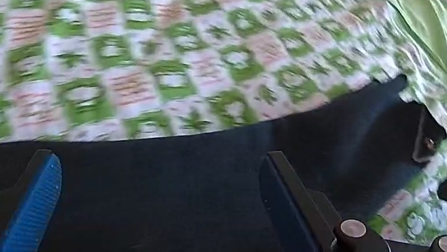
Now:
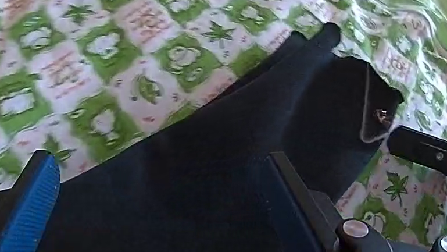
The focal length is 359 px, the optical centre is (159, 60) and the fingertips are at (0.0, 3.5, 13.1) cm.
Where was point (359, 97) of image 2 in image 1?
[414, 128]
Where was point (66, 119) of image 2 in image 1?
[207, 101]
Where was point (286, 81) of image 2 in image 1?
[366, 106]
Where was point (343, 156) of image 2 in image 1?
[397, 166]
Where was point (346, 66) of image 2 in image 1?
[407, 106]
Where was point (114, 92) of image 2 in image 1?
[243, 92]
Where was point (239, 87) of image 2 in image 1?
[329, 106]
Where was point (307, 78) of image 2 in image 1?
[379, 108]
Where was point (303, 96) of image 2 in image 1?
[375, 121]
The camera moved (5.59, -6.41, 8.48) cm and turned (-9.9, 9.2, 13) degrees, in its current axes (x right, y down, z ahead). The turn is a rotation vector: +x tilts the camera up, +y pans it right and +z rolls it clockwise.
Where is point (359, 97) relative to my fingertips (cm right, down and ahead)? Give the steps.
Same point in image 1: (414, 128)
Lens distortion: noticeable, but triangulation still works here
Corrected for the turn = (414, 128) rotated by (9.9, -9.2, -13) degrees = (336, 15)
Parallax in y = 15 - 97 = -82 px
Pixels from centre = 15 - 60 = -45 px
Depth = (focal length * move down - pixels from centre * move ahead) / parallax = (359 * (-6.41) - (-45) * 8.48) / (-82) = (-2301.19 - (-381.6)) / (-82) = -1919.59 / (-82) = 23.4 cm
Right of the camera: about 14.7 cm
Down from the camera: about 2.7 cm
From the fingertips = (right, down, depth) - fingertips = (14.7, 2.7, 23.4) - (0.0, 3.5, 13.1) = (14.7, -0.8, 10.3) cm
Between the fingers? no
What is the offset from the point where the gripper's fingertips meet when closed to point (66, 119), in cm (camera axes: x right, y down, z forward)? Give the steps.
Same point in image 1: (207, 101)
Lens distortion: small
Corrected for the turn = (207, 101) rotated by (9.9, -9.2, -13) degrees = (150, 34)
Parallax in y = 34 - 119 = -85 px
Pixels from centre = 34 - 60 = -26 px
Depth = (focal length * move down - pixels from centre * move ahead) / parallax = (359 * (-6.41) - (-26) * 8.48) / (-85) = (-2301.19 - (-220.48)) / (-85) = -2080.71 / (-85) = 24.5 cm
Right of the camera: about -6.6 cm
Down from the camera: about 4.2 cm
From the fingertips = (right, down, depth) - fingertips = (-6.6, 4.2, 24.5) - (0.0, 3.5, 13.1) = (-6.6, 0.7, 11.4) cm
Between the fingers? no
